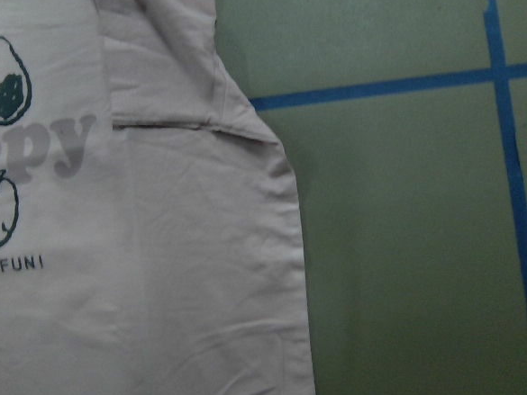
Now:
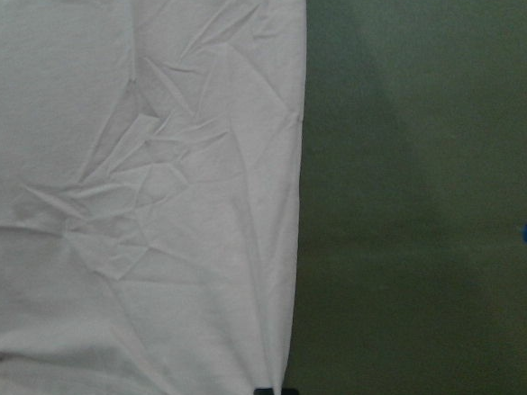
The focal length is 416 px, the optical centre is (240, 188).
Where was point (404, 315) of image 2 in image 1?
out of view
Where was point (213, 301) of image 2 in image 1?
out of view
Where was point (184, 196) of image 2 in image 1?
out of view
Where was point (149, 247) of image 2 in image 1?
out of view
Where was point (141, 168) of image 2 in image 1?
out of view
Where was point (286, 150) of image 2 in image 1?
out of view
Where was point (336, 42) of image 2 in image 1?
out of view
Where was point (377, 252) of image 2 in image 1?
out of view
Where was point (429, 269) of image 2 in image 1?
out of view
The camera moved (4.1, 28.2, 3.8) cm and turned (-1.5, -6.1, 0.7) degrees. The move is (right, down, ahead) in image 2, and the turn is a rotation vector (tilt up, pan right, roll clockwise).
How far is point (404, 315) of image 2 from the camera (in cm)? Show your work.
Same point in image 1: out of view, so can't triangulate
Depth by eye ≈ 22.6 cm
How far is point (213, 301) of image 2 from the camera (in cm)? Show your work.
Same point in image 1: out of view, so can't triangulate
Depth by eye ≈ 21.4 cm
